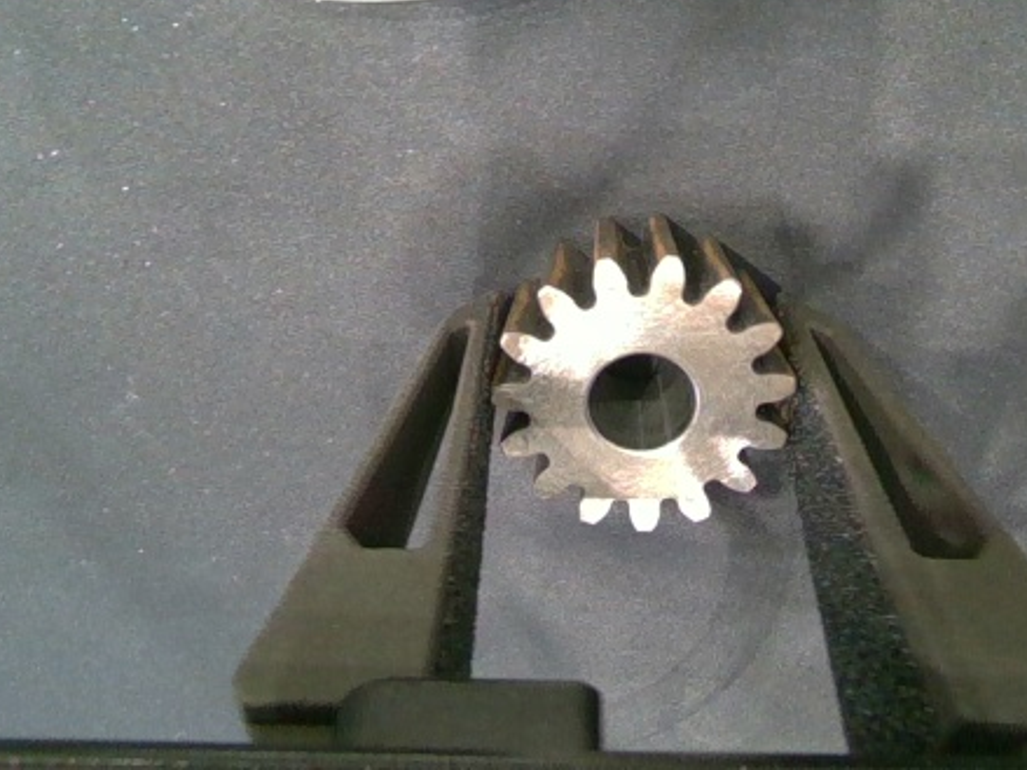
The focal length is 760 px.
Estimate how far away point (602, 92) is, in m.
0.112
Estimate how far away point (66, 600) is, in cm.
15.1
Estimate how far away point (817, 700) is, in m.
0.156
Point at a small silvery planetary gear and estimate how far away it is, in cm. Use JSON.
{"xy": [644, 382], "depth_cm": 12.1}
